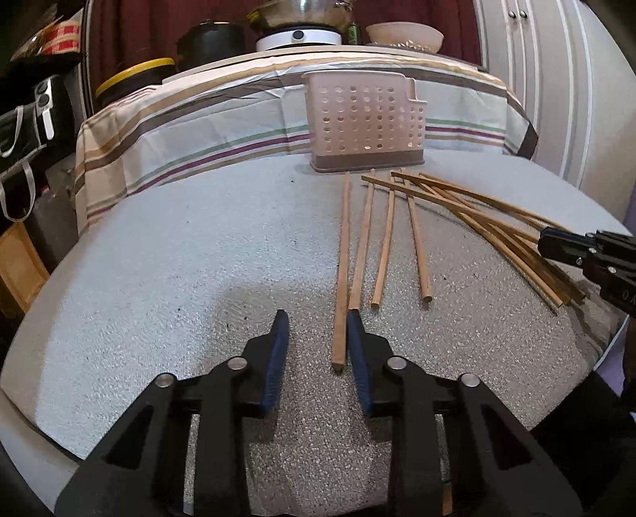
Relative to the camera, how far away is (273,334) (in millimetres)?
101

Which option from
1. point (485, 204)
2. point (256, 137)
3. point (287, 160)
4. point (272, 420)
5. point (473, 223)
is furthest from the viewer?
point (256, 137)

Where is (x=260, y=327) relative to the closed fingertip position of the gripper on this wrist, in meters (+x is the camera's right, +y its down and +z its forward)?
(-0.032, 0.004, 0.000)

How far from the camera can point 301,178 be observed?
1.011ft

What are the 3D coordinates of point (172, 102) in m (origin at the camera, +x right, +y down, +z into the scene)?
(-0.321, -0.342, 0.388)

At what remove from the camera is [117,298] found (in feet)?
0.502

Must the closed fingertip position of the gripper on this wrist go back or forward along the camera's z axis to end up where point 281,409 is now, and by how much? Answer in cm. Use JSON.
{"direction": "back", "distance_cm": 3.7}

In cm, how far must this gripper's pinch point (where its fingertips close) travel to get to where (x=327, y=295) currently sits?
2.1

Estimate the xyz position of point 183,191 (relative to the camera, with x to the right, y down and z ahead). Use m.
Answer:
(-0.211, -0.104, 0.334)

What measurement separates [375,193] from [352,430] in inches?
9.09

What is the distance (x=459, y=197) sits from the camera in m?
0.232

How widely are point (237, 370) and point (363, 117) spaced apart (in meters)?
0.326

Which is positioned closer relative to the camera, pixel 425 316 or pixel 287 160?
pixel 425 316

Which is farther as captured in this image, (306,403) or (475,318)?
(475,318)

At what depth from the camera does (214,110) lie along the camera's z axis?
42.2cm

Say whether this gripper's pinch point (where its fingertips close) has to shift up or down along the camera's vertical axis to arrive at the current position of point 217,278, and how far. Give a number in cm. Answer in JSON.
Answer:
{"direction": "up", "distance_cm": 2.0}

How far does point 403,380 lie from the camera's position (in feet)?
0.224

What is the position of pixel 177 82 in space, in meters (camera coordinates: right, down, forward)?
(-0.324, -0.400, 0.385)

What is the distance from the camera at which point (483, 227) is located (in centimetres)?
18.7

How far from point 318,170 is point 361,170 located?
61mm

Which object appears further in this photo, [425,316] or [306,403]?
[425,316]

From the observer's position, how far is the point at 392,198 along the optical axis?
0.784 feet

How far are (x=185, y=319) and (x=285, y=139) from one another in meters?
0.456

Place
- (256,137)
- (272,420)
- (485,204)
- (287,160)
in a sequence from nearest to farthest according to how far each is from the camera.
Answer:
(272,420) < (485,204) < (287,160) < (256,137)

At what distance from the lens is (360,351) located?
0.090 metres

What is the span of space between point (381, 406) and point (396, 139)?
349 millimetres

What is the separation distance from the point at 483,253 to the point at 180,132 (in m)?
0.586
